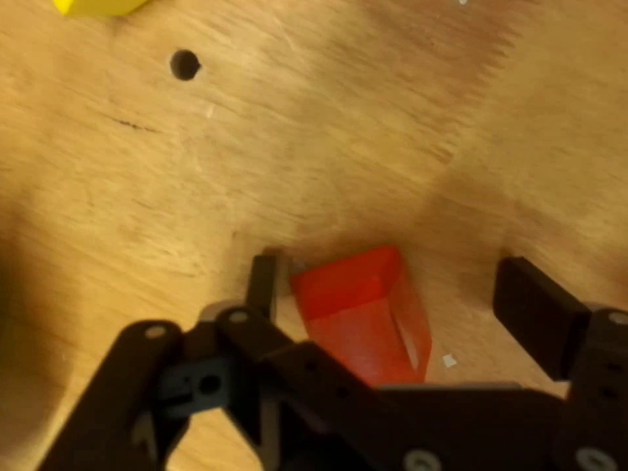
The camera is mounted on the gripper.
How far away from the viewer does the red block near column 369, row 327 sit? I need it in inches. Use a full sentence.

The red block near column 369, row 327 sits 5.3 in from the camera.

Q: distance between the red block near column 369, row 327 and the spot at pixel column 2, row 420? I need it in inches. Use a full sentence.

Between the red block near column 369, row 327 and the spot at pixel column 2, row 420, the distance is 6.4 in.

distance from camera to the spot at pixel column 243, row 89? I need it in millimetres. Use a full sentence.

The spot at pixel column 243, row 89 sits 153 mm from the camera.

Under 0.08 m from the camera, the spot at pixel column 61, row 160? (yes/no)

No.

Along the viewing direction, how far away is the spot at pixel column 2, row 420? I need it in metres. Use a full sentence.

The distance between the lens and the spot at pixel column 2, row 420 is 0.193 m.

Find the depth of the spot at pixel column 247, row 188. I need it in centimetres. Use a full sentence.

The distance between the lens and the spot at pixel column 247, row 188 is 16.1 cm.

